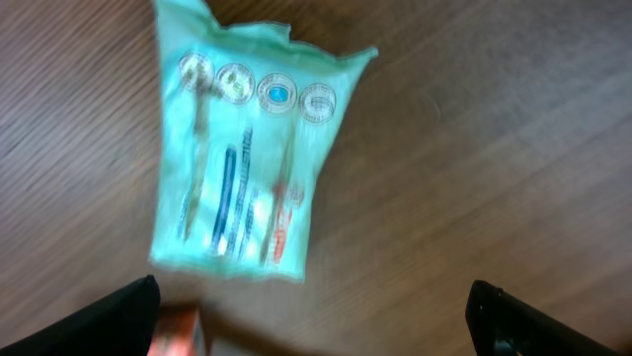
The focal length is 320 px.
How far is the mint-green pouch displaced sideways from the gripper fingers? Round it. 0.02 m to the left
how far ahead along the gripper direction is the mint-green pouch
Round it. roughly 0.05 m
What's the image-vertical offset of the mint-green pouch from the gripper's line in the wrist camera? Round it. 0.05 m up
